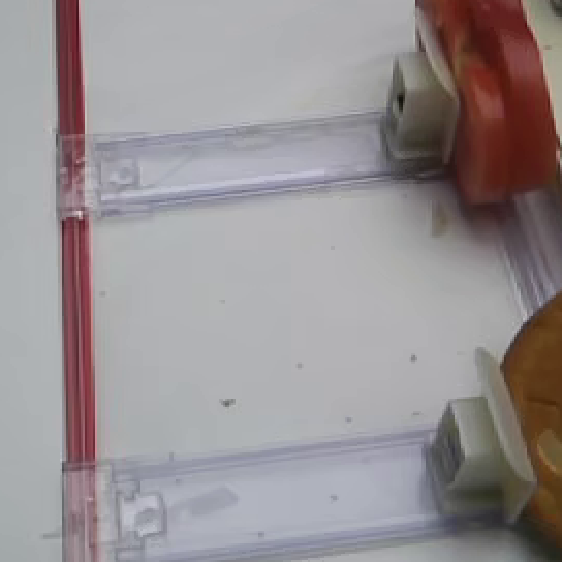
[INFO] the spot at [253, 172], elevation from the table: 0 cm
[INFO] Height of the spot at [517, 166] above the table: 4 cm
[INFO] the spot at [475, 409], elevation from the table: 4 cm
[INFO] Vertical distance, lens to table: 33 cm
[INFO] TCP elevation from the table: 21 cm
